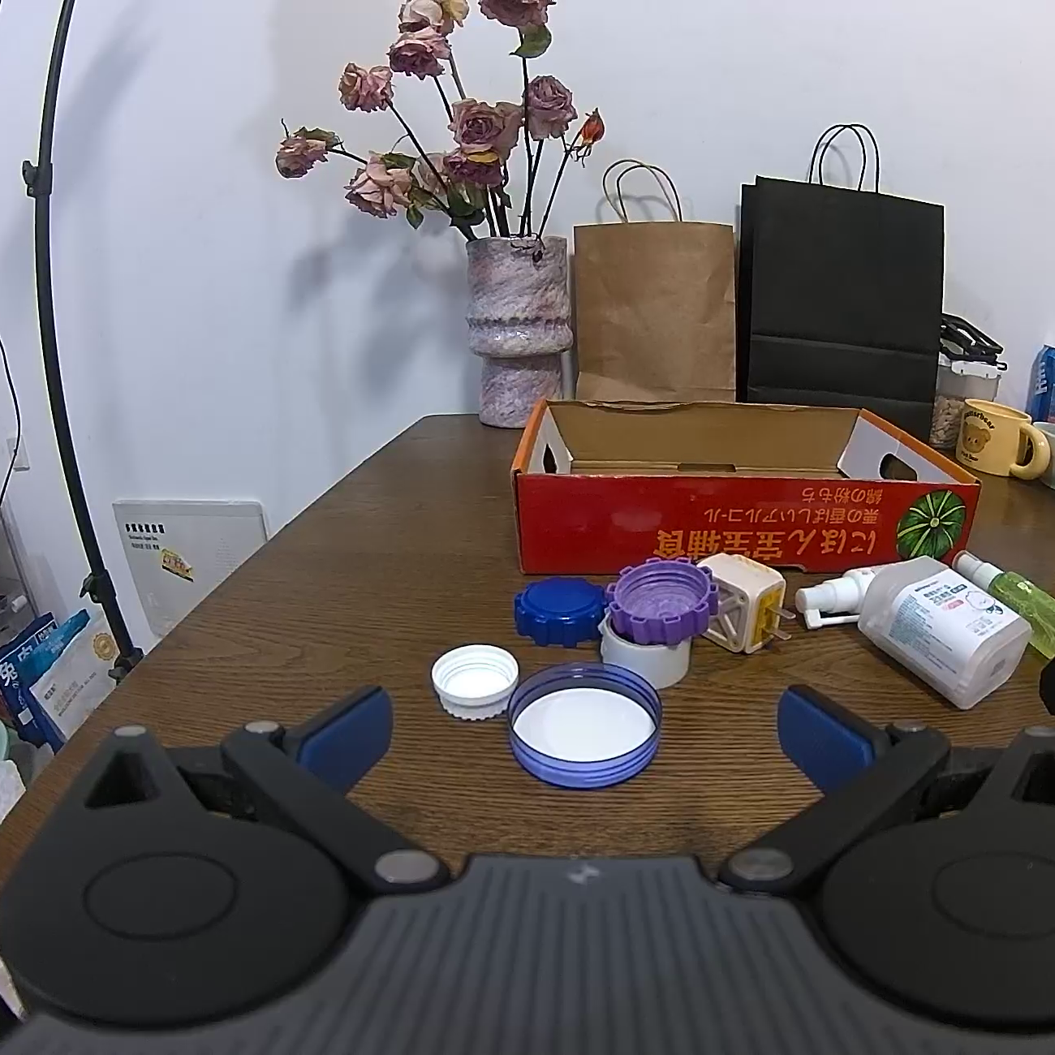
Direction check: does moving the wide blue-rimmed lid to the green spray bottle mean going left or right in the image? Right
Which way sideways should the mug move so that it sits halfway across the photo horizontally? Left
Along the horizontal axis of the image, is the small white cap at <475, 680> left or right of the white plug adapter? Left
